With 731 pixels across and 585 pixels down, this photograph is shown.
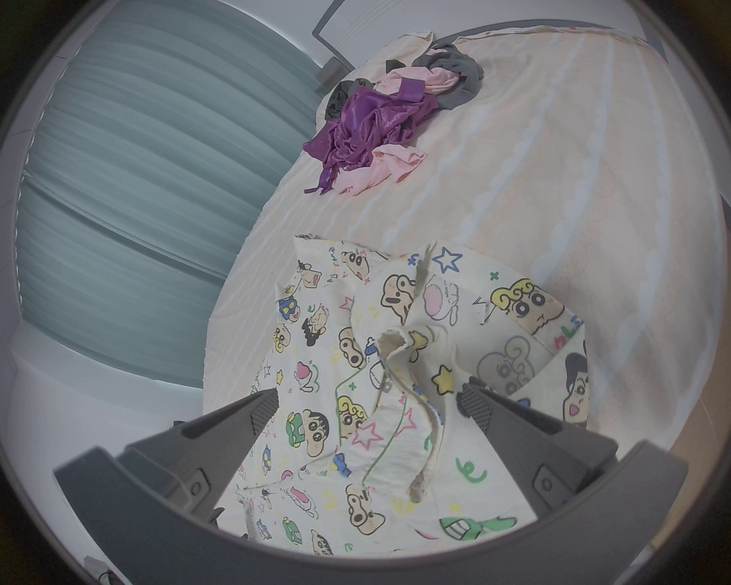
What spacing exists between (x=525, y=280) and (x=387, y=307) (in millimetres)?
117

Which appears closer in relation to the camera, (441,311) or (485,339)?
(485,339)

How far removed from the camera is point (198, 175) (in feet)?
3.078

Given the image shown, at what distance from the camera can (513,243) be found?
0.135 meters

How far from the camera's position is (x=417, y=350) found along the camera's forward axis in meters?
0.159

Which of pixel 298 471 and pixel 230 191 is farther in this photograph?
pixel 230 191

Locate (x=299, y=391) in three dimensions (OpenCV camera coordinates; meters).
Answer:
(-0.085, 0.129, 0.235)

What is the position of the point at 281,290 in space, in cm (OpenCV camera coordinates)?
(-15.0, -0.4, 34.2)

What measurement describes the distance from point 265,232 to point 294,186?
21.0cm

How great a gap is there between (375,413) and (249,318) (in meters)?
0.460

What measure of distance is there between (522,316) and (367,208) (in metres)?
0.244

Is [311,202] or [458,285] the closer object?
[458,285]

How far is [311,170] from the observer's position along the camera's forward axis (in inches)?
23.46

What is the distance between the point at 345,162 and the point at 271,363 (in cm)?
40.9

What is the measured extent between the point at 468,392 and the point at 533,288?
8.5 centimetres

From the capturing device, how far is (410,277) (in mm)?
167

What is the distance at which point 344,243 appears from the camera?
0.244m

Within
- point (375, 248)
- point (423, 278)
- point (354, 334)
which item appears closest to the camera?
point (423, 278)

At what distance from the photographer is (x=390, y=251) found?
221mm

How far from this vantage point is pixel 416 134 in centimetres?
26.2

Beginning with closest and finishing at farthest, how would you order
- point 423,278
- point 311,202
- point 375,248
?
point 423,278
point 375,248
point 311,202

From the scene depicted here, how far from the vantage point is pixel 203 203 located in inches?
41.18

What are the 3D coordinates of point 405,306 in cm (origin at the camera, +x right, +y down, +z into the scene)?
(3.6, 1.2, 17.5)
